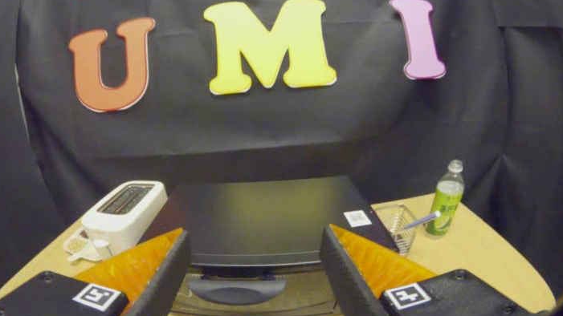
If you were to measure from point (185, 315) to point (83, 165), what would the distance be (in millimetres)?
630

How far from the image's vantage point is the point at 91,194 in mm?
684

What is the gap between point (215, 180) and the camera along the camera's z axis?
27.60 inches

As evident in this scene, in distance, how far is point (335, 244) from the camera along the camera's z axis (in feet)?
0.421

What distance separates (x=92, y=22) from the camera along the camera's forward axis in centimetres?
54.4

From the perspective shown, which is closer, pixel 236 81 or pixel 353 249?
pixel 353 249

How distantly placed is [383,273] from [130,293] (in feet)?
0.340

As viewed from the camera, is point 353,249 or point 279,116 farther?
point 279,116

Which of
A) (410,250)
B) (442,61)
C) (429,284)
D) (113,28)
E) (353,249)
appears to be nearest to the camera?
(429,284)

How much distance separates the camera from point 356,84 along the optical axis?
0.683 m

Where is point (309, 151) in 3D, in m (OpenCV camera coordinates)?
(0.077, -0.018, 0.710)

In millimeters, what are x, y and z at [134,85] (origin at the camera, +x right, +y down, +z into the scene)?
(-412, -228, 616)

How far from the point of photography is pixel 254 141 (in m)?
0.689

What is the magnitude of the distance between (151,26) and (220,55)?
0.805 ft

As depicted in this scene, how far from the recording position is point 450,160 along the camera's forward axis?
0.786 metres

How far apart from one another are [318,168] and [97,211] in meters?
0.568

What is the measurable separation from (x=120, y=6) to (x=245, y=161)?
27.34 inches

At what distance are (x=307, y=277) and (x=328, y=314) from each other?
0.129 metres

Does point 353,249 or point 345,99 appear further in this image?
point 345,99

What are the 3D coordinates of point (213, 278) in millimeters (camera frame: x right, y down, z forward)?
(-72, 160, 256)

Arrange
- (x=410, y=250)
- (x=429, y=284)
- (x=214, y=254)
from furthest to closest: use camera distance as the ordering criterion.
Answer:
(x=410, y=250)
(x=214, y=254)
(x=429, y=284)

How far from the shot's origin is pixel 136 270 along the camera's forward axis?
90mm

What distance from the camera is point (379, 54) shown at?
665mm
